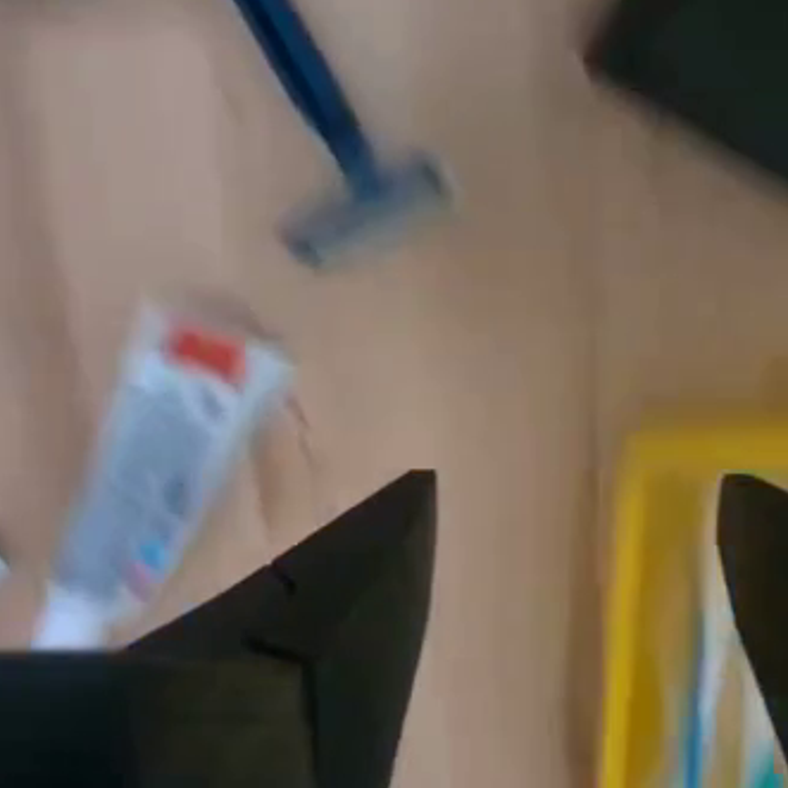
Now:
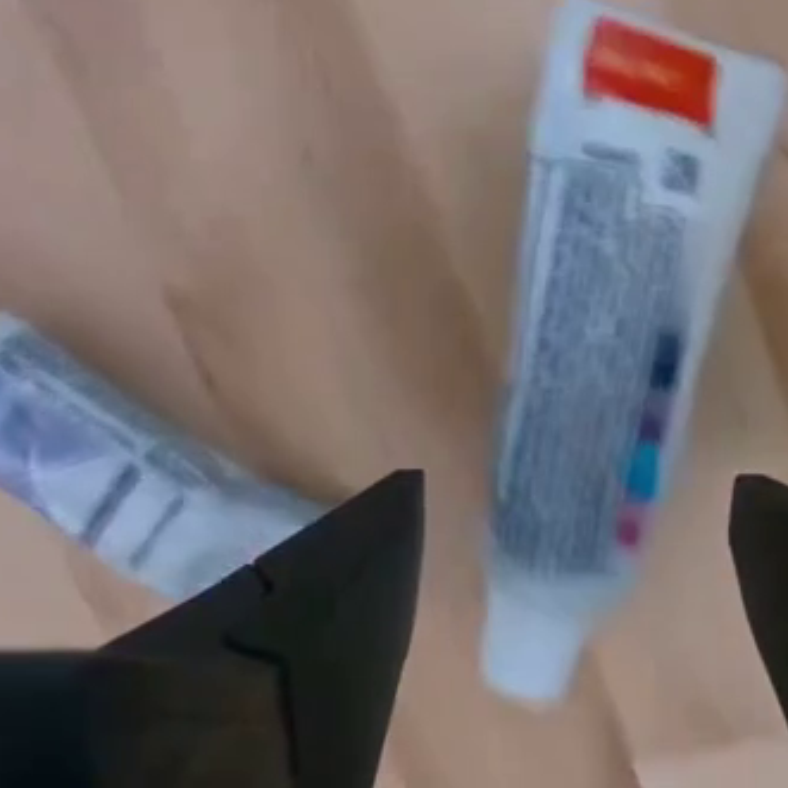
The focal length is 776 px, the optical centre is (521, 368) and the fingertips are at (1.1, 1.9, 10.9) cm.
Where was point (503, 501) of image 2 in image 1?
[62, 552]
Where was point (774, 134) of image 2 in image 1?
[284, 393]
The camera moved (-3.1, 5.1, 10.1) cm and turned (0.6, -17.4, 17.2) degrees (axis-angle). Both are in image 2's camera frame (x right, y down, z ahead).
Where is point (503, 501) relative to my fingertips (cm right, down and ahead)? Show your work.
In image 1: (62, 552)
Lens distortion: small
Without the rotation = (62, 552) rotated by (-0.6, 17.4, -17.2) degrees = (400, 622)
Parallax in y = 622 - 501 = 121 px
Pixels from centre = 622 - 368 = 254 px
Depth = (focal length × move down - pixels from centre × move ahead) / parallax = (776 × 5.1 - 254 × 10.1) / 121 = (3957.6 - 2565.4) / 121 = 1392.2 / 121 = 11.5 cm
Right of the camera = (x - centre x) × depth / focal length = (503 - 521) × 11.5 / 776 = -0.3 cm
Down from the camera = (y - centre y) × depth / focal length = (501 - 368) × 11.5 / 776 = 2.0 cm
From the fingertips = (right, down, depth) - fingertips = (-0.3, 2.0, 11.5) - (1.1, 1.9, 10.9) = (-1.4, 0.1, 0.6) cm
Would closing now pinch that exact spot? maybe
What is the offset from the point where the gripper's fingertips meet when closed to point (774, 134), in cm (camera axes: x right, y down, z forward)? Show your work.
In image 1: (284, 393)
Lens distortion: small
Without the rotation = (284, 393) rotated by (-0.6, 17.4, -17.2) degrees = (541, 432)
Parallax in y = 432 - 134 = 298 px
Pixels from centre = 432 - 368 = 64 px
Depth = (focal length × move down - pixels from centre × move ahead) / parallax = (776 × 5.1 - 64 × 10.1) / 298 = (3957.6 - 646.4) / 298 = 3311.2 / 298 = 11.1 cm
Right of the camera = (x - centre x) × depth / focal length = (774 - 521) × 11.1 / 776 = 3.6 cm
Down from the camera = (y - centre y) × depth / focal length = (134 - 368) × 11.1 / 776 = -3.3 cm
From the fingertips = (right, down, depth) - fingertips = (3.6, -3.3, 11.1) - (1.1, 1.9, 10.9) = (2.5, -5.2, 0.2) cm
Would closing now pinch that exact spot? no
